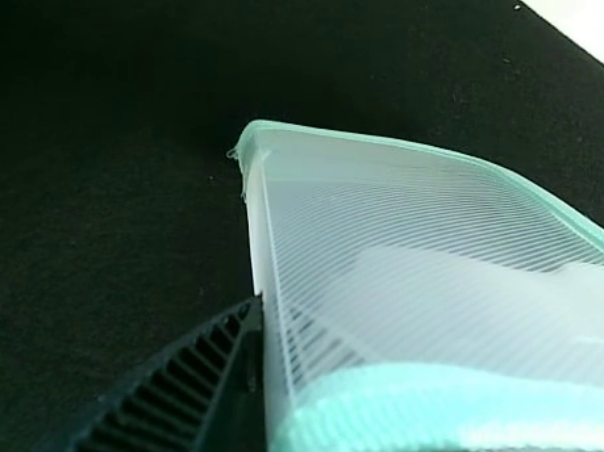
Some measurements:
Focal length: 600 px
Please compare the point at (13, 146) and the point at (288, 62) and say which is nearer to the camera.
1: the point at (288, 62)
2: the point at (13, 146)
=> 2
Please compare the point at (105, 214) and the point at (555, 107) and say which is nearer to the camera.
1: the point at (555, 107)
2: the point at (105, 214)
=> 2
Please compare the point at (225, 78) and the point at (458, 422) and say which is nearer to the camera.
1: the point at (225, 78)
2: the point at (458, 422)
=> 2
